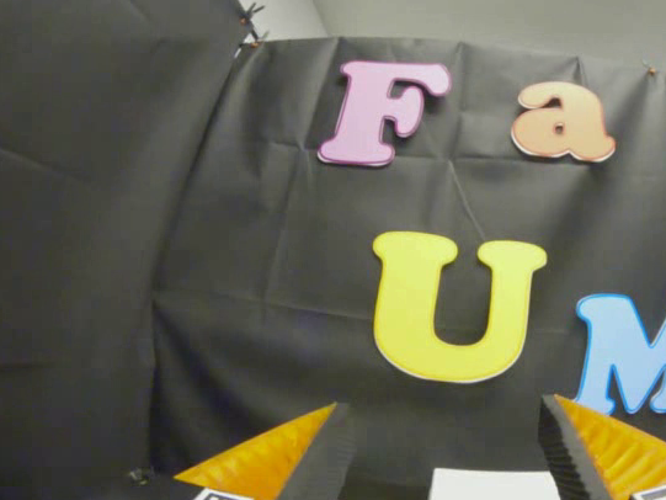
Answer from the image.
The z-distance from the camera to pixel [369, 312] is 783 mm.
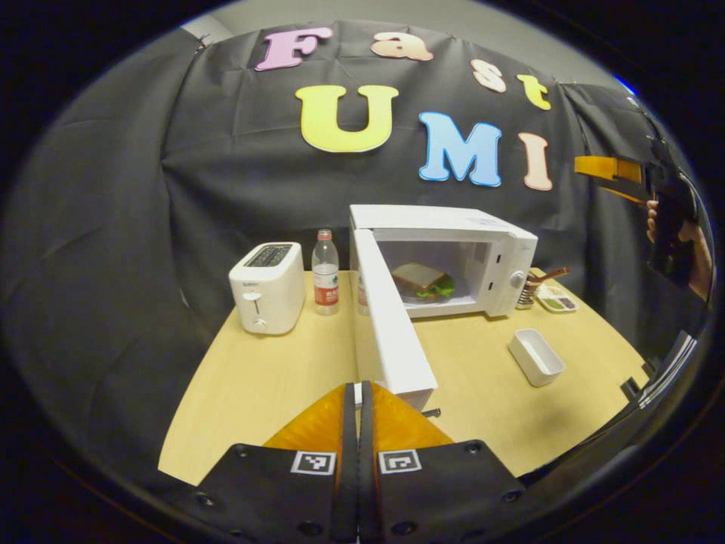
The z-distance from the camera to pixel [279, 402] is 357 mm.
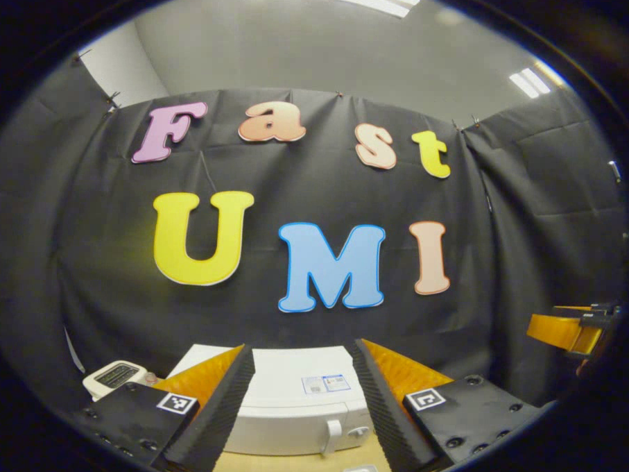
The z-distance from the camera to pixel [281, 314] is 651 mm.
